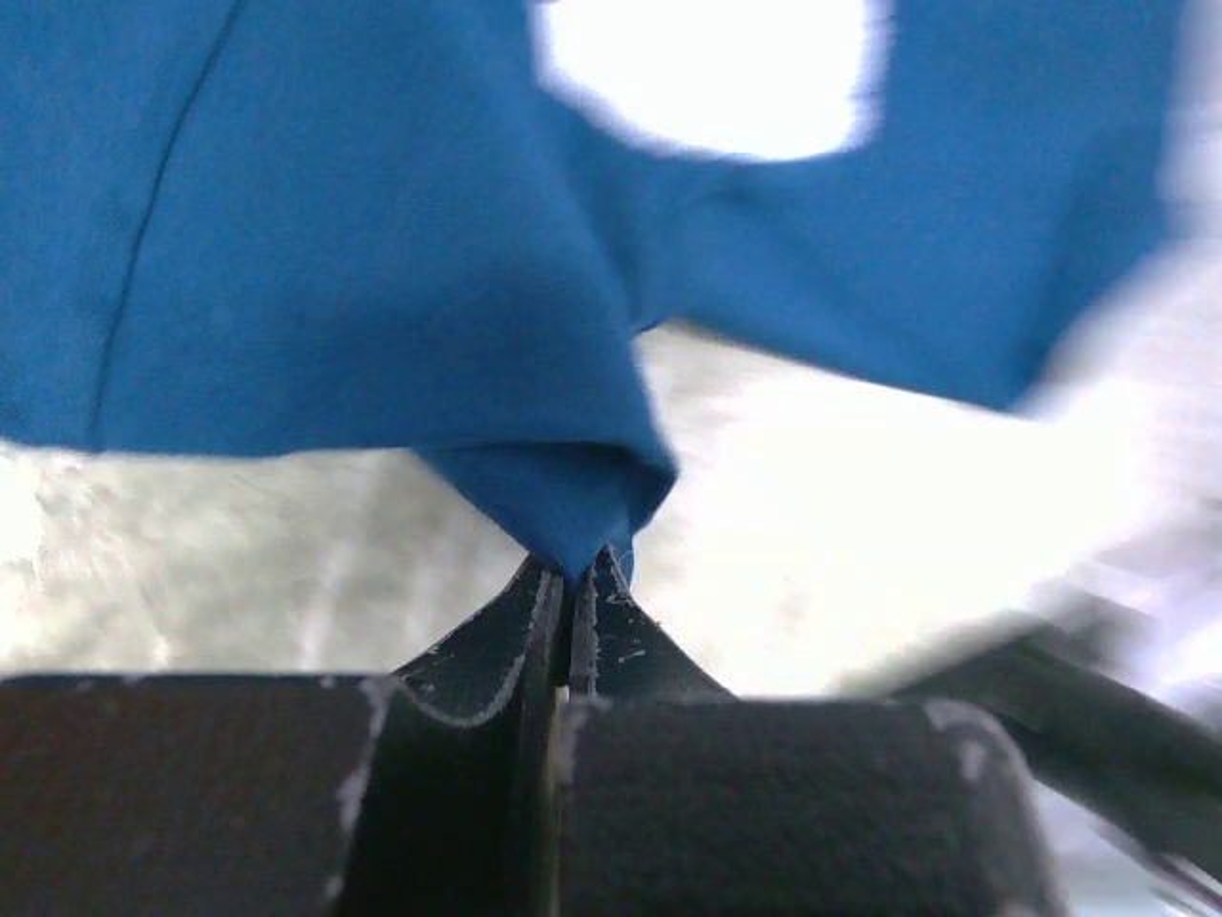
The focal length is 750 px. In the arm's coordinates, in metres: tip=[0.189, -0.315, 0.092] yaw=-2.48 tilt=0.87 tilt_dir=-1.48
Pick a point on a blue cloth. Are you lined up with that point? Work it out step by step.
Blue cloth: pixel (382, 249)
Where the gripper would land if lowered straight down: (434, 479)
Offset right in the image ≈ -0.014 m
Offset up in the image ≈ 0.063 m
Image right, in the arm's axes = (cos(yaw), sin(yaw)) = (cos(-2.48), sin(-2.48)) = (-0.789, -0.614)
Image up, in the arm's axes = (-sin(yaw), cos(yaw)) = (0.614, -0.789)
Move = offset right × image right + offset up × image up = -0.014 × (-0.789, -0.614) + 0.063 × (0.614, -0.789) = (0.050, -0.041) m
Goal = tip + move = (0.189, -0.315) + (0.050, -0.041) = (0.239, -0.356) m
Length of the move = √(0.050² + (-0.041)²) = 0.065 m
Lined up (within 0.02 m)? 0.065 ≥ 0.02, so no
